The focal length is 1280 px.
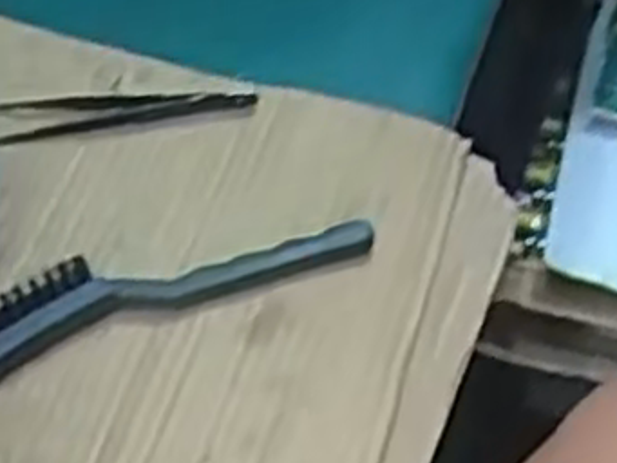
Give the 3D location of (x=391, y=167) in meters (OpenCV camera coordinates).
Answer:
(0.035, -0.027, 0.543)

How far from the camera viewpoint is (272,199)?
0.534 meters

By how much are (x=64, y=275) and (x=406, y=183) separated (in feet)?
0.481

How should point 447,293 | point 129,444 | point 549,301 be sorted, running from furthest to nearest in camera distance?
point 549,301, point 447,293, point 129,444

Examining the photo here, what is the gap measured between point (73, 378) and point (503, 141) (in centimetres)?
36.4

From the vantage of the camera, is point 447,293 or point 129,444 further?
point 447,293

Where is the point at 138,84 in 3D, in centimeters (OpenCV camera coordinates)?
(-7.8, -6.8, 58.2)

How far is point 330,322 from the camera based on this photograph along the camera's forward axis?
50.0cm

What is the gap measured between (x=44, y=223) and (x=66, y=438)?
10.8 cm

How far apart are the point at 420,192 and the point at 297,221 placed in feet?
0.177

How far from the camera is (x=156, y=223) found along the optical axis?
54.0cm

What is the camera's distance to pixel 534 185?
868 millimetres

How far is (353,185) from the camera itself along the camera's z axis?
53.5cm

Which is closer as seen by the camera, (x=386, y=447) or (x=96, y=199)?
(x=386, y=447)

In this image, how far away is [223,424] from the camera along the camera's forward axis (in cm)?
47.2

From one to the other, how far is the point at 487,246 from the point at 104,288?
0.160 metres

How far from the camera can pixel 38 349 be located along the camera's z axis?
19.35 inches

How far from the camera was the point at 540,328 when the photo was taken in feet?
2.662

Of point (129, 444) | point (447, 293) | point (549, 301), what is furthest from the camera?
point (549, 301)

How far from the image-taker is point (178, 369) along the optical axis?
48.9cm

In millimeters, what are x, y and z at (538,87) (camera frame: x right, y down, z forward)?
(144, -90, 813)

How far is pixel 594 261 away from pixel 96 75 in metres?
0.386

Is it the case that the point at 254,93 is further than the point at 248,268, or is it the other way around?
the point at 254,93
